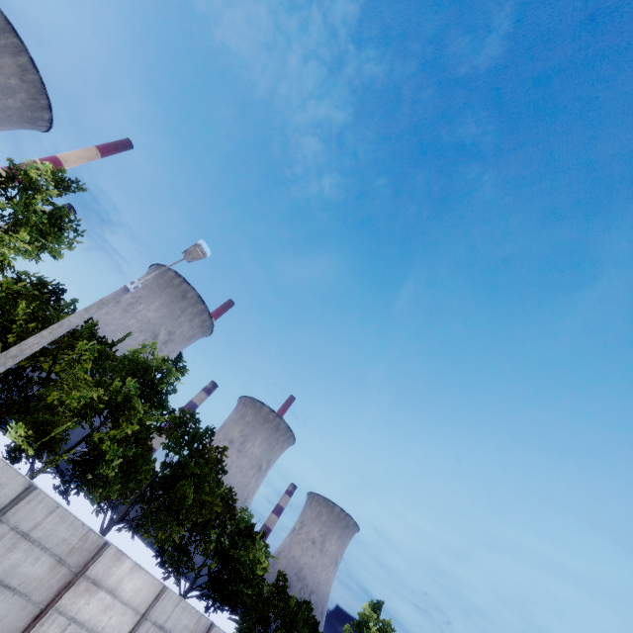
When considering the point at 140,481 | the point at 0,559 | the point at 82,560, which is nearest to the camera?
the point at 0,559

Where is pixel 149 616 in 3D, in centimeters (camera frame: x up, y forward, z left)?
(-1039, 1095, 577)

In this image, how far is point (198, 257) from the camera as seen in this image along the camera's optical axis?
9148 millimetres

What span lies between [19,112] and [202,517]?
92.1 m

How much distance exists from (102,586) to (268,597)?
54.9 ft

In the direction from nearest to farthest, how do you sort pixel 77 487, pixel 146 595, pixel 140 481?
pixel 146 595, pixel 77 487, pixel 140 481

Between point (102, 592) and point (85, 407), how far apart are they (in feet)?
21.3

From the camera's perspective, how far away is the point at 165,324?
7706 cm

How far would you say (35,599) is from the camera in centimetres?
884

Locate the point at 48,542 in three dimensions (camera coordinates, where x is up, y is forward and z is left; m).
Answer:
(-6.50, 9.11, 7.70)

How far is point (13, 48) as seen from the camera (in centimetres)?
5994

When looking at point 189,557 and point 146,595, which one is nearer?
point 146,595

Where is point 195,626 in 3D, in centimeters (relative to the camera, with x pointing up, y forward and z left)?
(-1179, 1203, 461)

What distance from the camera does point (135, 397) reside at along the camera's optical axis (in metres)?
13.7

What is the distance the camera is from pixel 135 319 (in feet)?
238

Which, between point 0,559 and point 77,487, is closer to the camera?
point 0,559

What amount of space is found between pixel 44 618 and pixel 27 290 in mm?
10952

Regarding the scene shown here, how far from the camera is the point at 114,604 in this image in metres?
10.2

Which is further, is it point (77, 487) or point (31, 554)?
point (77, 487)

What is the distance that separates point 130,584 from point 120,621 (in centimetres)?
104

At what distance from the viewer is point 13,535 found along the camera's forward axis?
8.61 m

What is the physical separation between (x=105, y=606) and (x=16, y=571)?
307cm

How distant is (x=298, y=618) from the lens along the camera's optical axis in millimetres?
20297
